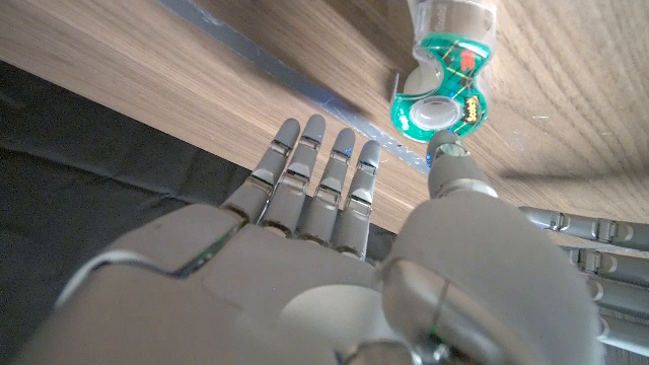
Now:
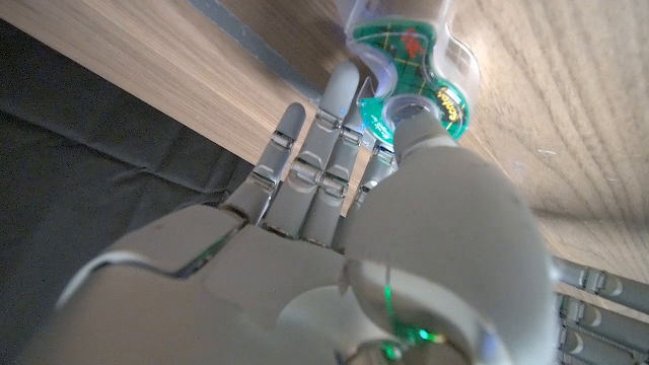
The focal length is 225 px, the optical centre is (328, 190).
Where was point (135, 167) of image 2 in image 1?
[159, 194]
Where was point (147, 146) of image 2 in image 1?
[167, 172]
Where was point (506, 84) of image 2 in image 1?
[494, 62]
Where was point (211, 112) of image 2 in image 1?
[226, 131]
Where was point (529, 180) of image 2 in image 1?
[530, 148]
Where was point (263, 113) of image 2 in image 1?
[275, 123]
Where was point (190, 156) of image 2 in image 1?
[206, 177]
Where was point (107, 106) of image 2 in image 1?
[129, 141]
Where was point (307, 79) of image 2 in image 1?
[316, 86]
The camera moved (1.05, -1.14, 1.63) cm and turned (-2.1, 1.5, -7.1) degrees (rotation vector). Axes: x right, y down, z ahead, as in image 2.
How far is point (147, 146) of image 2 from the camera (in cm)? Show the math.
Match in image 1: (167, 172)
Lens distortion: small
Corrected for the turn = (167, 172) rotated by (2.1, -1.5, 7.1) degrees = (161, 143)
Parallax in x = 161 − 147 = 14 px
Pixels from centre = 161 − 328 = -167 px
Depth = (focal length × move right − pixels from centre × move ahead) ÷ parallax = (225 × 1.05 − (-167) × 1.63) ÷ 14 = (236.25 − (-272.21)) ÷ 14 = 508.46 ÷ 14 = 36.3 cm
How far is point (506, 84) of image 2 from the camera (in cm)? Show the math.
Match in image 1: (494, 62)
Lens distortion: small, but non-square pixels can throw off triangulation
Estimated depth ≈ 10.8 cm
